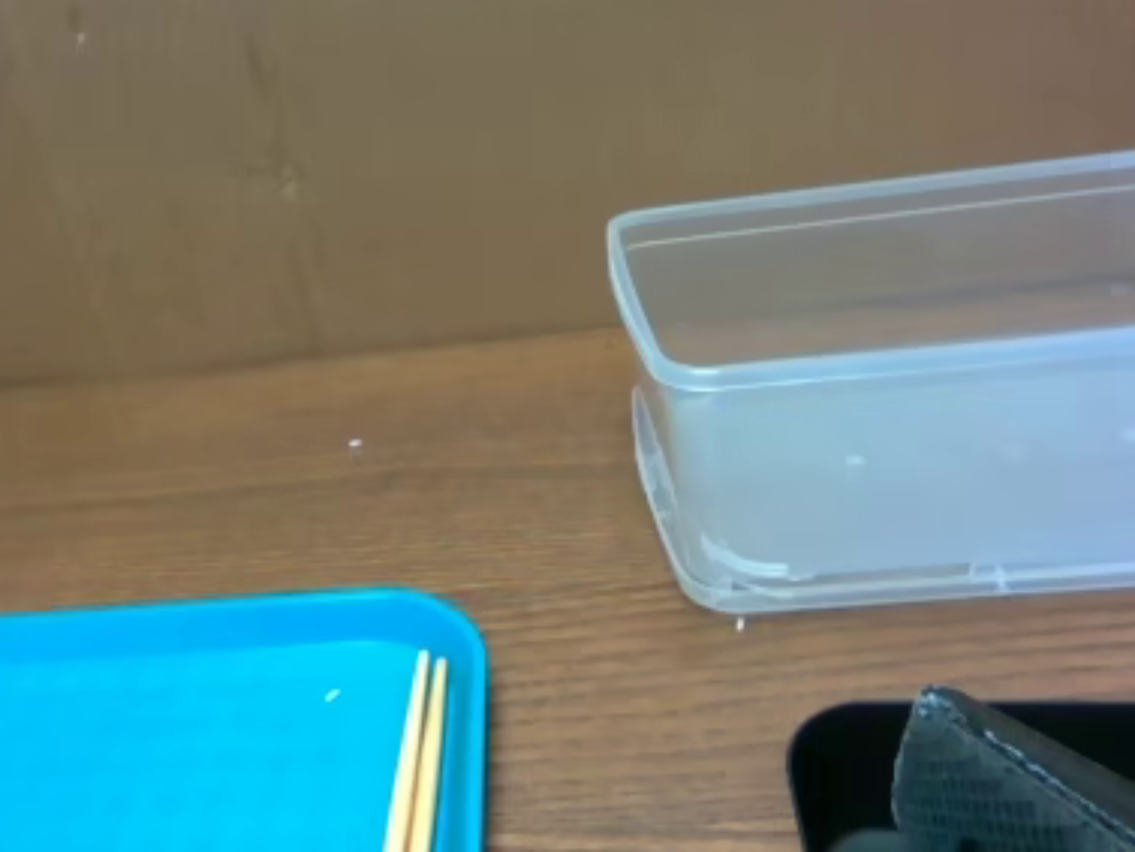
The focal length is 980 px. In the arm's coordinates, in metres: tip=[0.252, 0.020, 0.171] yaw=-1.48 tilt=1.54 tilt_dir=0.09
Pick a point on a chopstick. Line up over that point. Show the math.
Chopstick: at (419, 757)
Spot straight below the gripper: below the image
Error right in the image ≈ -0.030 m
Error up in the image ≈ 0.163 m
Image right, in the arm's axes = (cos(yaw), sin(yaw)) = (cos(-1.48), sin(-1.48)) = (0.091, -0.996)
Image up, in the arm's axes = (-sin(yaw), cos(yaw)) = (0.996, 0.091)
Move = error right × image right + error up × image up = -0.030 × (0.091, -0.996) + 0.163 × (0.996, 0.091) = (0.160, 0.045) m
New position = tip + move = (0.252, 0.020) + (0.160, 0.045) = (0.412, 0.065) m
Distance to move = √(0.160² + 0.045²) = 0.166 m
Lined up before the move (within 0.02 m)? 0.166 ≥ 0.02, so no
